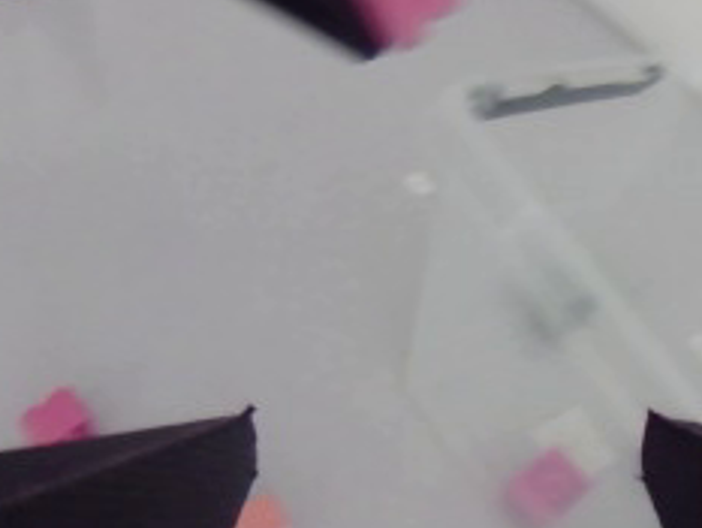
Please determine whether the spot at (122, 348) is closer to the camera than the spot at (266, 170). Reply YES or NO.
YES
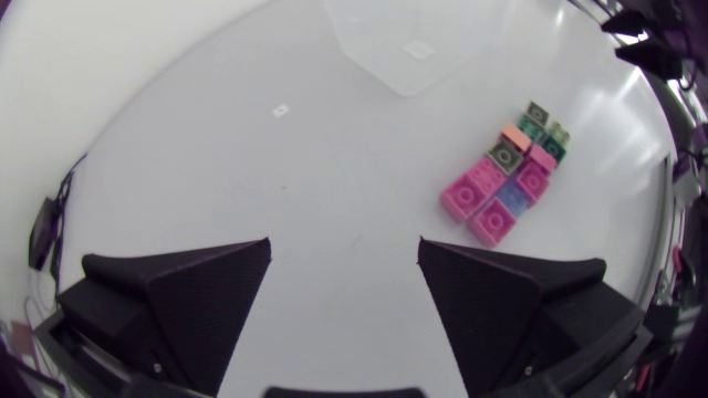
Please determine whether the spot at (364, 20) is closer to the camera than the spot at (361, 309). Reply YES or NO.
NO
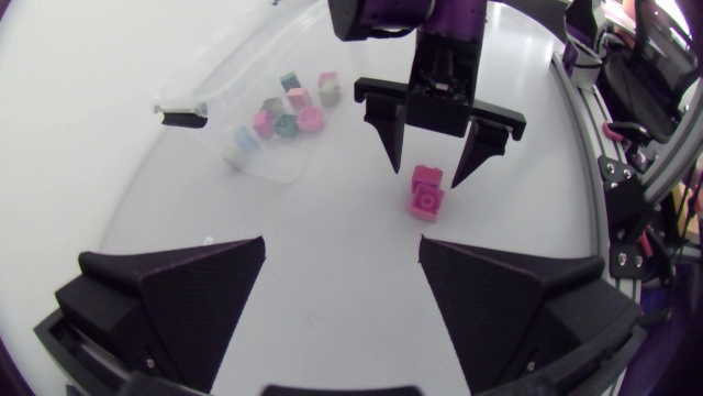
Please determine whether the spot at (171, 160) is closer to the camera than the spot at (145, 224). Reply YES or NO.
NO
